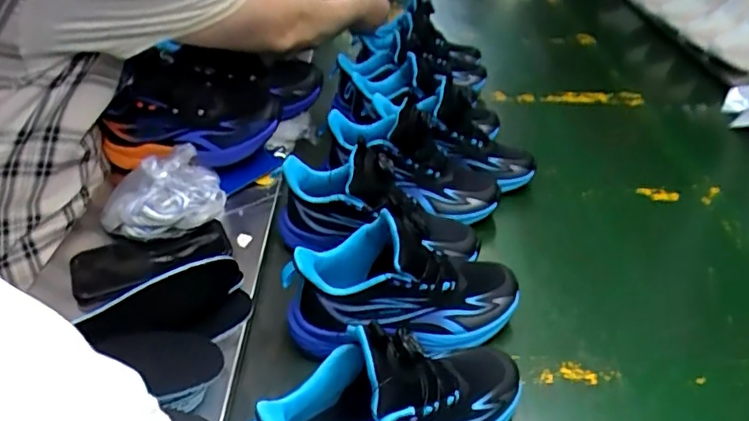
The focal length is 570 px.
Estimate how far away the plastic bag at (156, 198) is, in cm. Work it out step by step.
Opposite edges: (103, 227), (215, 171)
Physical span across the view ≈ 14.5 cm
Apparent span = √((215 - 103)² + (227 - 171)²) = 125 px
Distance from the camera = focal length · physical span / apparent span = 570 · 14.5 / 125 = 66.1 cm
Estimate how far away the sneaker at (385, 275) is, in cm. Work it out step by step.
Opposite edges: (282, 284), (515, 275)
Physical span across the view ≈ 22.6 cm
Apparent span = √((515 - 282)² + (284 - 275)²) = 233 px
Distance from the camera = focal length · physical span / apparent span = 570 · 22.6 / 233 = 55.3 cm
